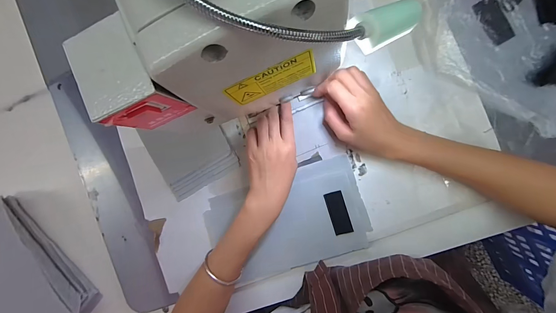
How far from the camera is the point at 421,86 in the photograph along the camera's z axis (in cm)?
35.0

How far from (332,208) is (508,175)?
19.8cm

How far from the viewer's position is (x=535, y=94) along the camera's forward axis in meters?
0.329

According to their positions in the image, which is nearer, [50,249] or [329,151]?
[329,151]

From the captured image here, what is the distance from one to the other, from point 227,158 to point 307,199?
12.8 centimetres

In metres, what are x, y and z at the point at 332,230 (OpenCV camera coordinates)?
(0.075, 0.103, 0.371)

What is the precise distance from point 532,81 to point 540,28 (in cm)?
6.4

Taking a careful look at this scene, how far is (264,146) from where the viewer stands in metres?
0.331

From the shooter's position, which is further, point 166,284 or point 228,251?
point 166,284

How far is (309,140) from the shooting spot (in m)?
0.376

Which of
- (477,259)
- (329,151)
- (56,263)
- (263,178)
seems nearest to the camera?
(263,178)

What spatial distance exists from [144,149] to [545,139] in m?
0.532

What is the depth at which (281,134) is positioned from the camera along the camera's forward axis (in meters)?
0.346

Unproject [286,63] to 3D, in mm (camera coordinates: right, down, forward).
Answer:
(5, -58, 167)

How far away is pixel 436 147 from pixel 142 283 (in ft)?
1.519

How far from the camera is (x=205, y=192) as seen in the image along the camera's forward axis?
40.2 centimetres

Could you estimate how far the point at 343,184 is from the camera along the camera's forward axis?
0.366 m

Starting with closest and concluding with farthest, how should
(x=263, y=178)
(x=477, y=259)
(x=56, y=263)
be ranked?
(x=263, y=178) → (x=56, y=263) → (x=477, y=259)

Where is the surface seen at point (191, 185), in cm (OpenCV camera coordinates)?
(-12.9, 4.3, 40.1)

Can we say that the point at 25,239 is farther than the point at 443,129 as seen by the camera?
Yes

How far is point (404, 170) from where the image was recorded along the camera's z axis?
36.1cm

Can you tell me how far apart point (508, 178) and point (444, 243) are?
11.1cm

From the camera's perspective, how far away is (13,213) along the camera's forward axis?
1.376 ft
